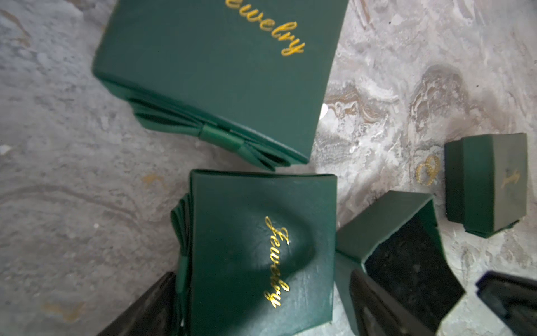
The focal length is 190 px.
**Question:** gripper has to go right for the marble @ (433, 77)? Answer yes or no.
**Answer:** Yes

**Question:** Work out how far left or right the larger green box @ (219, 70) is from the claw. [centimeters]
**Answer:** Around 1.6 cm to the left.

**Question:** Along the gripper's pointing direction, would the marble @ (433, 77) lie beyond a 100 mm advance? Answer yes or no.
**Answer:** Yes

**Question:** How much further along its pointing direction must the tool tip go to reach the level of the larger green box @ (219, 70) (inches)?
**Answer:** Approximately 0.5 in.

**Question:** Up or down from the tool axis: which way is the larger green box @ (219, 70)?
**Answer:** Go up.

